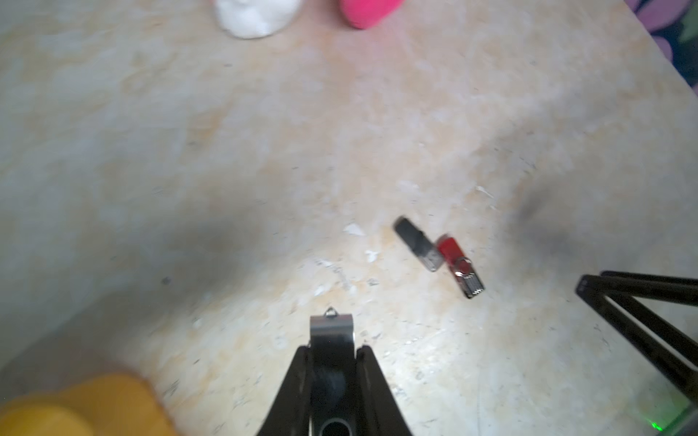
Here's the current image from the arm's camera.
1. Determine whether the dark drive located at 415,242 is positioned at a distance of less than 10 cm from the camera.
nope
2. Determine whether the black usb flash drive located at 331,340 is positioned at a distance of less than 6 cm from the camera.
nope
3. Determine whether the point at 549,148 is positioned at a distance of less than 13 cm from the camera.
nope
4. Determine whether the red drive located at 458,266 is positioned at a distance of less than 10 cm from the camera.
nope
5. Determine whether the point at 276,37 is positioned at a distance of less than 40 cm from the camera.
yep
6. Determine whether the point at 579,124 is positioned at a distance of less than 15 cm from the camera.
nope
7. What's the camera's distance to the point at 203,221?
about 23.0 cm
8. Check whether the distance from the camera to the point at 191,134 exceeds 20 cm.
yep
